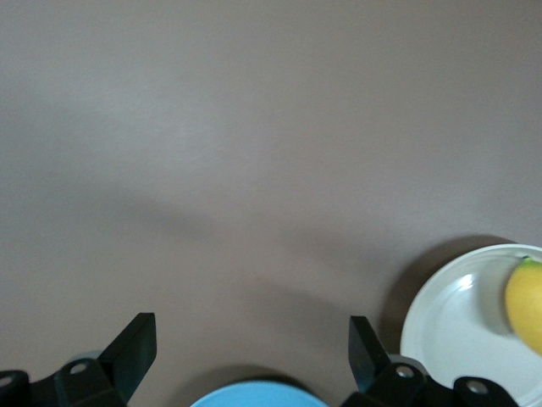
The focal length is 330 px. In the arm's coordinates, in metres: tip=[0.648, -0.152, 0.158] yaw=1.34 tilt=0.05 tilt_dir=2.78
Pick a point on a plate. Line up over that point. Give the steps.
Plate: at (449, 326)
Spot straight below the gripper: (262, 264)
Offset right in the picture ≈ 0.182 m
Offset up in the picture ≈ -0.064 m
Picture right, in the arm's axes = (cos(yaw), sin(yaw)) = (cos(1.34), sin(1.34)) = (0.229, 0.973)
Picture up, in the arm's axes = (-sin(yaw), cos(yaw)) = (-0.973, 0.229)
Move = offset right × picture right + offset up × picture up = 0.182 × (0.229, 0.973) + (-0.064) × (-0.973, 0.229) = (0.104, 0.162) m
Goal = tip + move = (0.648, -0.152) + (0.104, 0.162) = (0.752, 0.010) m
Length of the move = √(0.104² + 0.162²) = 0.193 m
Already lined up (within 0.02 m)? 0.193 ≥ 0.02, so no
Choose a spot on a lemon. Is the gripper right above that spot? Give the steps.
Lemon: at (527, 300)
Spot straight below the gripper: (262, 264)
Offset right in the picture ≈ 0.235 m
Offset up in the picture ≈ -0.030 m
Picture right, in the arm's axes = (cos(yaw), sin(yaw)) = (cos(1.34), sin(1.34)) = (0.229, 0.973)
Picture up, in the arm's axes = (-sin(yaw), cos(yaw)) = (-0.973, 0.229)
Move = offset right × picture right + offset up × picture up = 0.235 × (0.229, 0.973) + (-0.030) × (-0.973, 0.229) = (0.083, 0.222) m
Goal = tip + move = (0.648, -0.152) + (0.083, 0.222) = (0.731, 0.070) m
Length of the move = √(0.083² + 0.222²) = 0.237 m
Lined up (within 0.02 m)? 0.237 ≥ 0.02, so no
